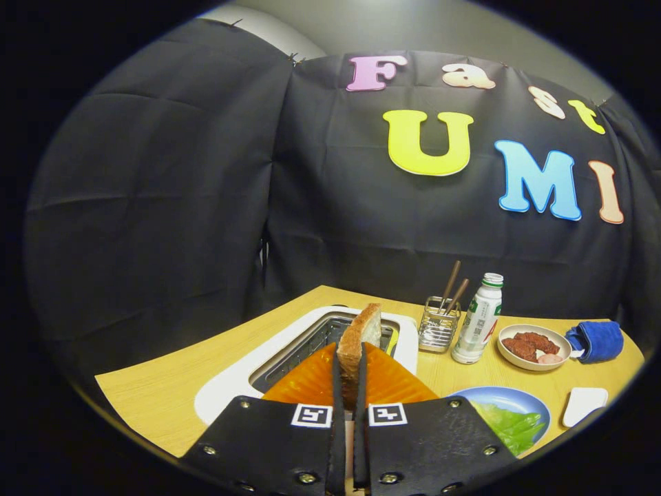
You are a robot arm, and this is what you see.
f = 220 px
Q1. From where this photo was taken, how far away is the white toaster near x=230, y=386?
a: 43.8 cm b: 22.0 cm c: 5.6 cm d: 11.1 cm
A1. d

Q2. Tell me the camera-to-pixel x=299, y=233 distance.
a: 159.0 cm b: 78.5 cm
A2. b

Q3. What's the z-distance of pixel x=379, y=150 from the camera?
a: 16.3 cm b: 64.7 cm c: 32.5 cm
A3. b

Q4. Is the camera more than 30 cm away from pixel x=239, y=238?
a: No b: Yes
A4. b

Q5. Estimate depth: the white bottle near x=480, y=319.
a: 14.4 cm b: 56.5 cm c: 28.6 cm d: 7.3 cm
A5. c

